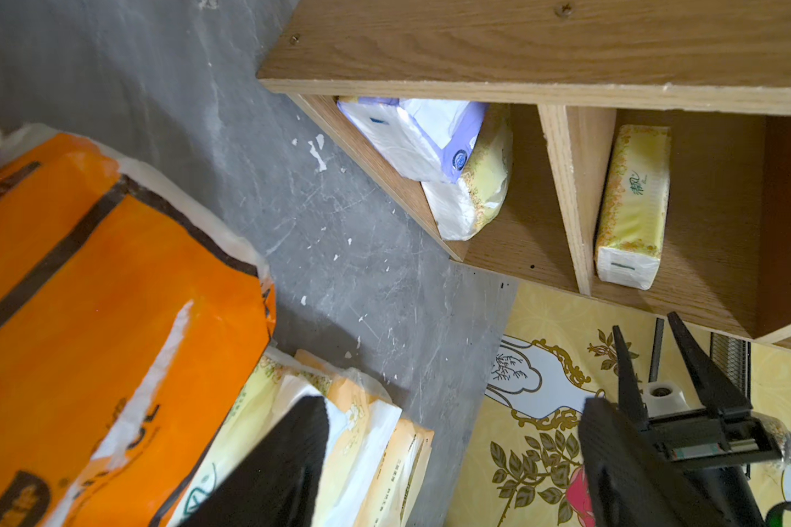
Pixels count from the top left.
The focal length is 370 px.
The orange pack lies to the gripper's left.
